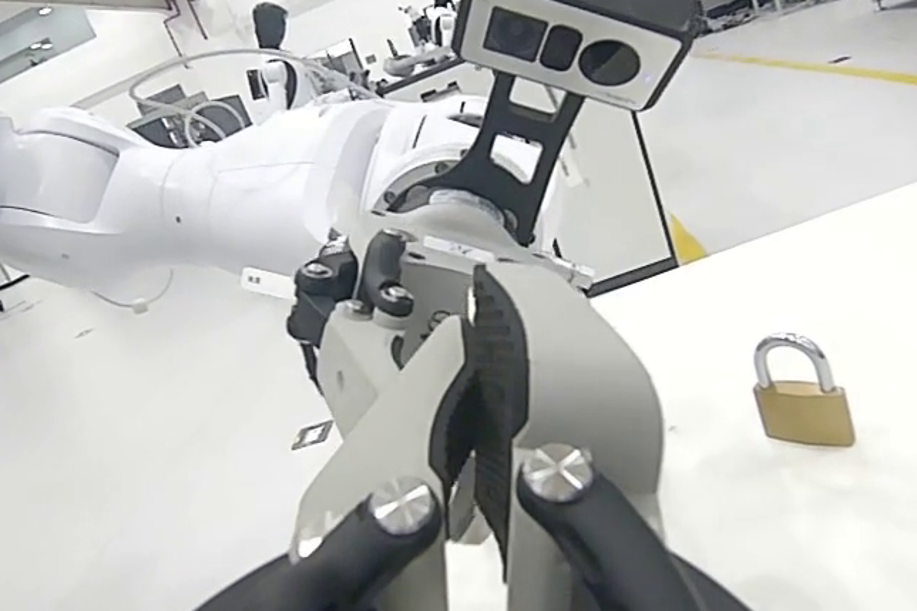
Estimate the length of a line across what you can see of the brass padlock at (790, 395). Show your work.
Actual span: about 4.0 cm
Endpoints: (756, 404), (835, 384)
Apparent span = sqrt((835 - 756)^2 + (404 - 384)^2) = 81 px
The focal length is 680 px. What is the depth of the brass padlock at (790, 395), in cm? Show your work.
Depth = focal length * actual span / apparent span = 680 * 4.0 / 81 = 33.6 cm
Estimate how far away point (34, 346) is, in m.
5.299
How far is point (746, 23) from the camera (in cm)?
651.8
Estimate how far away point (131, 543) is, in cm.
230.6
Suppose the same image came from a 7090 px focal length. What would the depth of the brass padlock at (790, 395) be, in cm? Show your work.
Depth = focal length * actual span / apparent span = 7090 * 4.0 / 81 = 350.1 cm
